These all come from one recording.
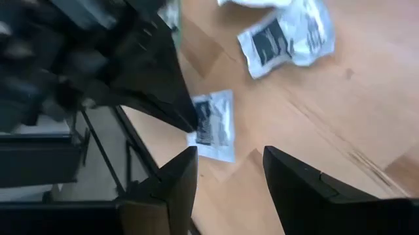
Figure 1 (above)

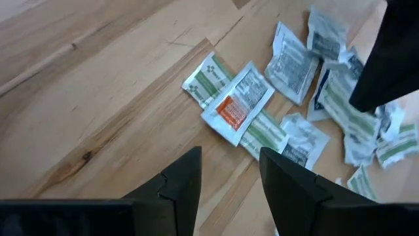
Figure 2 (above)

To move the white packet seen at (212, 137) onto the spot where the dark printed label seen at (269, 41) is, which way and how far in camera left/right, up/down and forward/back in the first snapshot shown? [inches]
1.5 right, 2.6 up, 1.3 back
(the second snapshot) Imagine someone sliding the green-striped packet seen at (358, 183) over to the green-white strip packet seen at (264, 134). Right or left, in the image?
left
